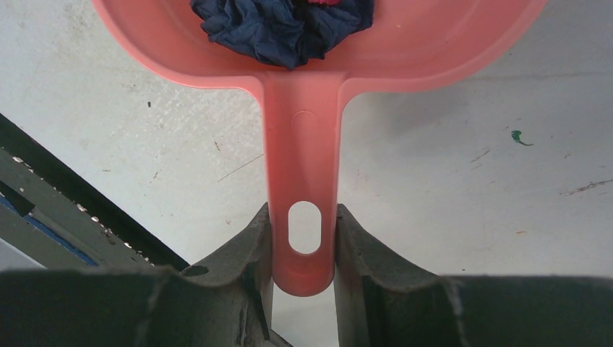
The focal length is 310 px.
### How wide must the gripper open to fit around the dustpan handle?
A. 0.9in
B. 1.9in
A

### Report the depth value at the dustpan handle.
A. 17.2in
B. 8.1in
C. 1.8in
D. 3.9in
D

